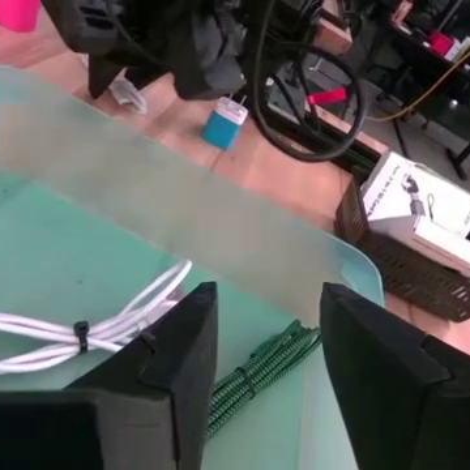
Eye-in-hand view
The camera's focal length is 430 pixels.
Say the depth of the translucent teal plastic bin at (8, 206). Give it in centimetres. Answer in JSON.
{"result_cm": 25.4}
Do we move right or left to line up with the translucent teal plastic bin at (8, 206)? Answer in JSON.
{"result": "left"}
